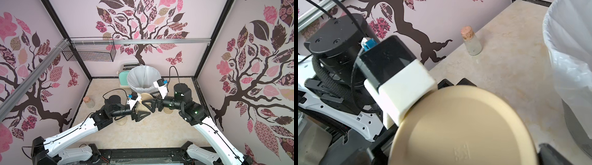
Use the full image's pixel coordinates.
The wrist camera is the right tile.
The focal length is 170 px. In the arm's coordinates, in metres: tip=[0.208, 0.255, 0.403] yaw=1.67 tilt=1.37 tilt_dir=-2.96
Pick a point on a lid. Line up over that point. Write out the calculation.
Lid: at (464, 149)
Where the gripper would land: (454, 156)
Error right in the image: about 0.007 m
Error up in the image: about 0.001 m
Image right, in the arm's axes = (cos(yaw), sin(yaw)) = (cos(1.67), sin(1.67)) = (-0.099, 0.995)
Image up, in the arm's axes = (-sin(yaw), cos(yaw)) = (-0.995, -0.099)
Move = error right * image right + error up * image up = 0.007 * (-0.099, 0.995) + 0.001 * (-0.995, -0.099) = (-0.002, 0.007) m
New position = tip + move = (0.208, 0.255) + (-0.002, 0.007) = (0.206, 0.262) m
Length of the move = sqrt((-0.002)^2 + 0.007^2) = 0.007 m
Lined up to begin with (within 0.02 m)? 0.007 < 0.02, so yes
